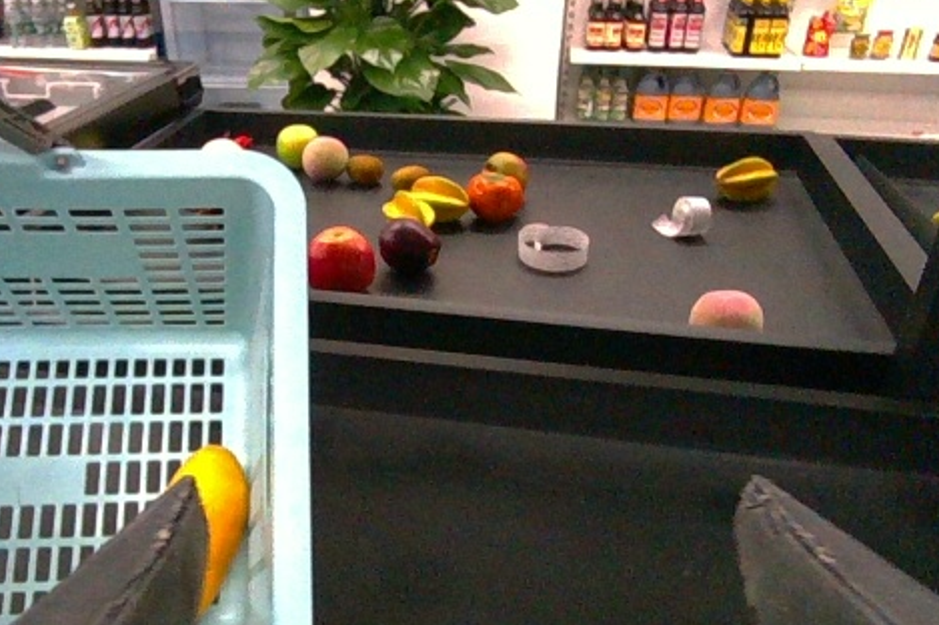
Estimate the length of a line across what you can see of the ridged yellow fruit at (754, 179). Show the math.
Real size ≈ 9.5 cm
Opposite edges: (715, 179), (777, 179)
Size in the image = 777 - 715 = 62 px
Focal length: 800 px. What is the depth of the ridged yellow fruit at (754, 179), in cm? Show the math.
Distance = focal length * real size / size in the image = 800 * 9.5 / 62 = 122.6 cm
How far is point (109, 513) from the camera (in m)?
0.54
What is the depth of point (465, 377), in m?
0.81
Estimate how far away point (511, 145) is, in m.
1.51
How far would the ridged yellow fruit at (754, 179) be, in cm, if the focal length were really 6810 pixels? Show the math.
Distance = focal length * real size / size in the image = 6810 * 9.5 / 62 = 1043.5 cm
